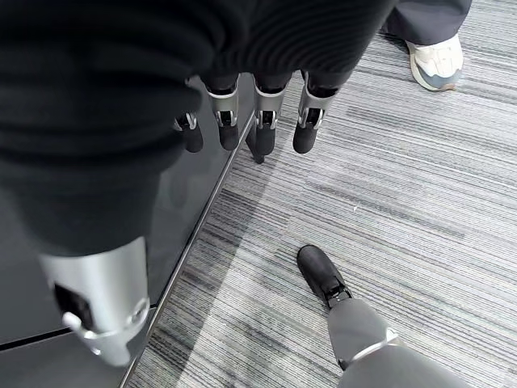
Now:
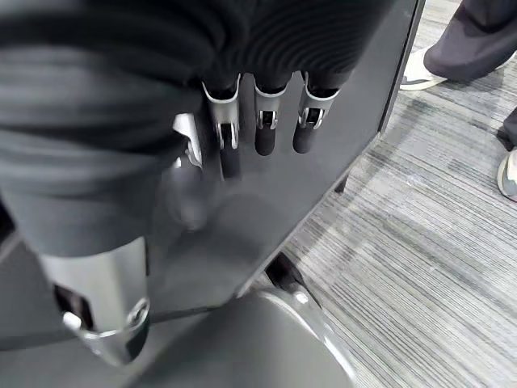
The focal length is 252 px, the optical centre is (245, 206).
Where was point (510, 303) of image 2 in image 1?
[425, 217]
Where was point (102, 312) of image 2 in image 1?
on the gripper
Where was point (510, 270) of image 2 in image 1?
[418, 189]
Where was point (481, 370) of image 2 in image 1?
[419, 283]
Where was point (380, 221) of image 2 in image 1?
[303, 179]
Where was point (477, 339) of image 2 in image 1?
[407, 257]
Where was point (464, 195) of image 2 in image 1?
[366, 135]
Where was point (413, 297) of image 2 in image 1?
[346, 238]
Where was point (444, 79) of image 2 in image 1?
hidden
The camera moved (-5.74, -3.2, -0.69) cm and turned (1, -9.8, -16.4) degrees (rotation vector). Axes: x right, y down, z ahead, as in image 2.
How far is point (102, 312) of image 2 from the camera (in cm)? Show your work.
Same point in image 1: it moves with the camera, so can't triangulate
Estimated depth: about 6.5 cm
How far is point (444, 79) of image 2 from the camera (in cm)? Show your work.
Same point in image 1: hidden, so can't triangulate
Estimated depth: about 61.9 cm
